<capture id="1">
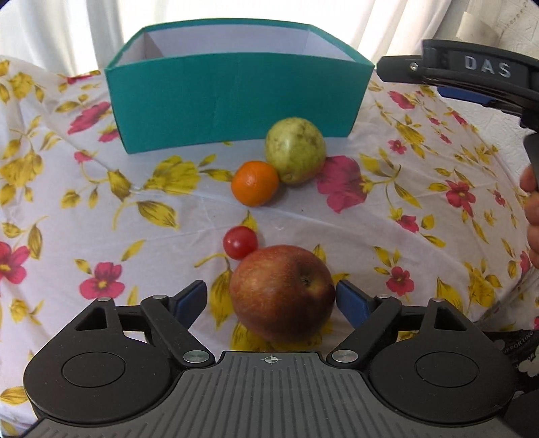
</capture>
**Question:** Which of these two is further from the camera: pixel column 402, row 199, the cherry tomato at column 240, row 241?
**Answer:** Pixel column 402, row 199, I'd say.

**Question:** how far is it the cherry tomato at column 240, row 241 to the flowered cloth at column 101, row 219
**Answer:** 13.8 centimeters or so.

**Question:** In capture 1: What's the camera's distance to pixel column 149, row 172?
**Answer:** The depth is 23.8 centimeters.

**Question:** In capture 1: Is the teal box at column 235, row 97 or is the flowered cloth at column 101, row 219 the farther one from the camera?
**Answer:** The teal box.

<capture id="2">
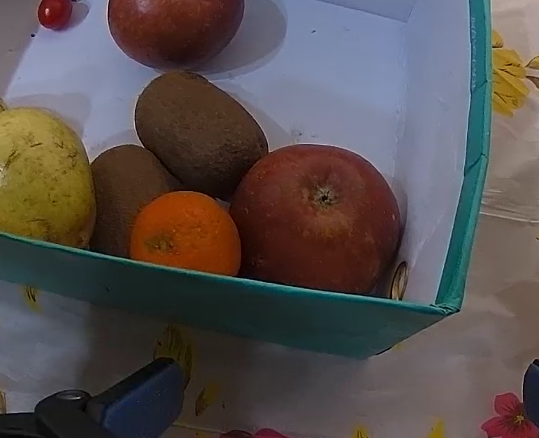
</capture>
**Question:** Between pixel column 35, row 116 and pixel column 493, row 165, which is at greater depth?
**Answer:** Probably pixel column 493, row 165.

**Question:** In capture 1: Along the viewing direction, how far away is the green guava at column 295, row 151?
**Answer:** Estimated at 21.1 centimeters.

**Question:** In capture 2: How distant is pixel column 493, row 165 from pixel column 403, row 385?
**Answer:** Around 12.8 centimeters.

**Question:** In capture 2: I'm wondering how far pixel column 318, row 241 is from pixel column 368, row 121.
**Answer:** My estimate is 10.6 centimeters.

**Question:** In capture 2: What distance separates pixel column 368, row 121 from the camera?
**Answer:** Maybe 26.9 centimeters.

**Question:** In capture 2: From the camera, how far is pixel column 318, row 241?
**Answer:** That's 18.8 centimeters.

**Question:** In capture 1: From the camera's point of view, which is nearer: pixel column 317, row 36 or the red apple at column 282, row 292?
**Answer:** The closer one is the red apple at column 282, row 292.

